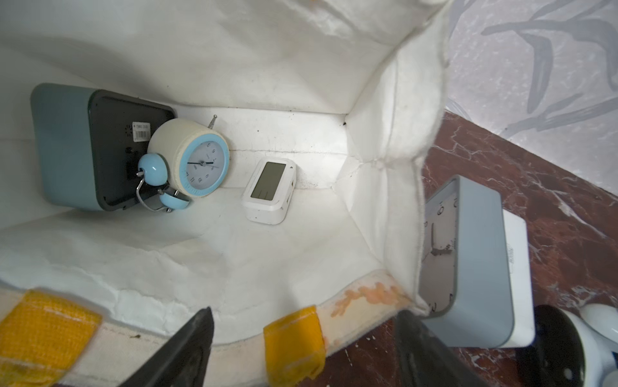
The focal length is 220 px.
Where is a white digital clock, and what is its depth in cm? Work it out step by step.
Pixel: (269, 189)
Endpoints: (259, 222), (278, 158)
Size in the image = √((278 - 259)² + (222 - 158)²) = 67 px
Actual size ≈ 8.9 cm
Depth = focal length × actual size / size in the image = 220 × 8.9 / 67 = 29.2 cm
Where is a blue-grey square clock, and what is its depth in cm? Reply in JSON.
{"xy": [66, 144], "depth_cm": 16.8}
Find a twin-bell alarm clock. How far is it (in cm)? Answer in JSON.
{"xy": [197, 160], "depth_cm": 25.3}
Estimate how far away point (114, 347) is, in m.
0.125
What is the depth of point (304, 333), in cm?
13.7
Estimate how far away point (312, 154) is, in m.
0.336
